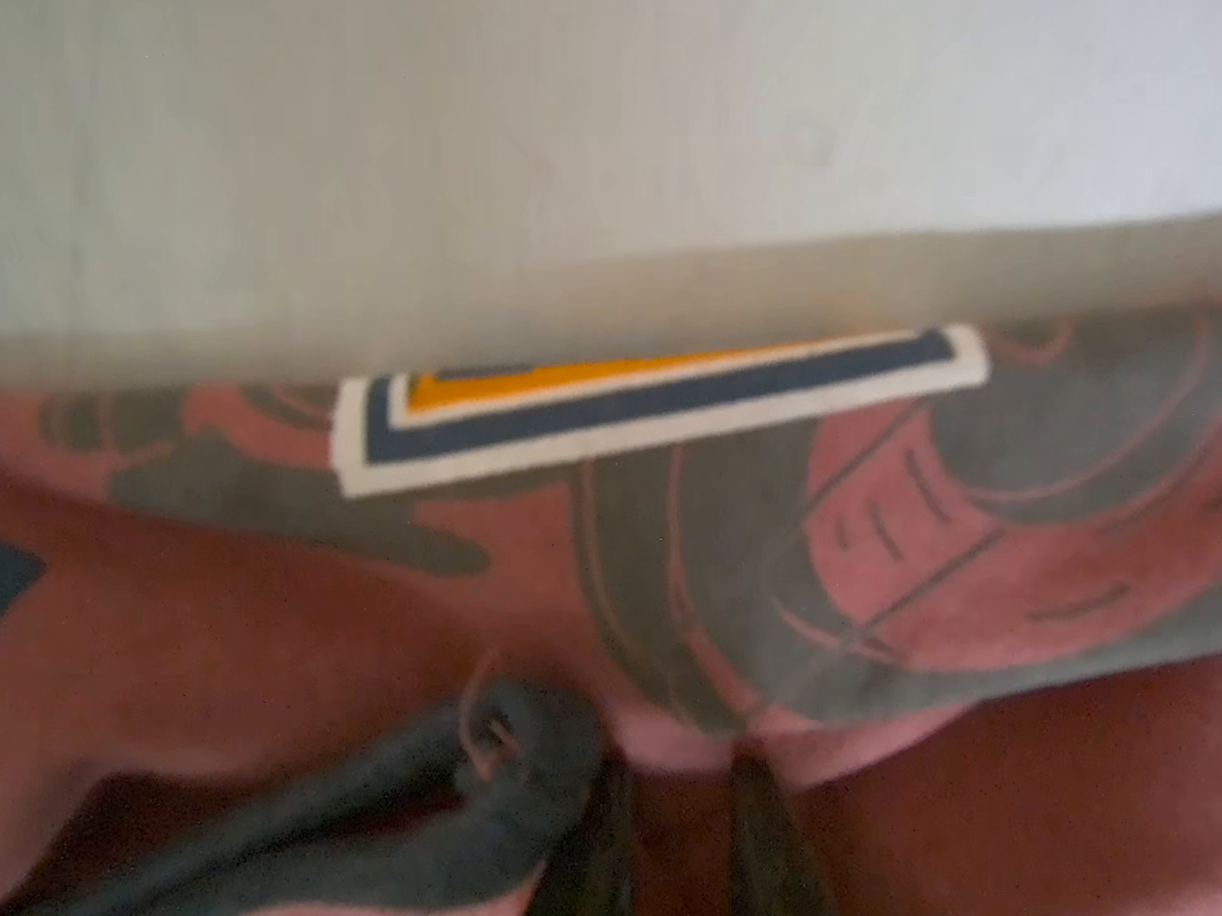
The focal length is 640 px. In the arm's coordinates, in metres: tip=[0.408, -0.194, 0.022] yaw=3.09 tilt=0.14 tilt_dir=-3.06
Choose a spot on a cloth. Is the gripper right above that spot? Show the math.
Cloth: pixel (1142, 601)
Spot straight below the gripper: (677, 808)
Error right in the image ≈ 0.052 m
Error up in the image ≈ 0.040 m
Image right, in the arm's axes = (cos(yaw), sin(yaw)) = (cos(3.09), sin(3.09)) = (-0.999, 0.052)
Image up, in the arm's axes = (-sin(yaw), cos(yaw)) = (-0.052, -0.999)
Move = error right · image right + error up · image up = 0.052 · (-0.999, 0.052) + 0.040 · (-0.052, -0.999) = (-0.054, -0.037) m
Goal = tip + move = (0.408, -0.194) + (-0.054, -0.037) = (0.354, -0.231) m
Length of the move = √((-0.054)² + (-0.037)²) = 0.065 m
Lined up (within 0.02 m)? 0.065 ≥ 0.02, so no
